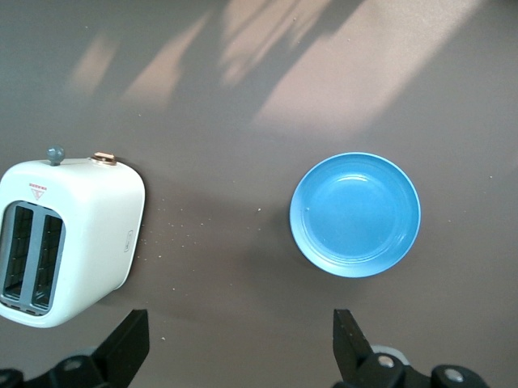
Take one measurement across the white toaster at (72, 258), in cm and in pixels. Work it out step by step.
Actual span ~ 21.6 cm
Opposite edges: (72, 159), (72, 316)
Apparent span = 316 - 159 = 157 px
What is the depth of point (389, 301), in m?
0.523
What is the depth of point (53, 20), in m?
0.527
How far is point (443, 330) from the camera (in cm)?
51.9
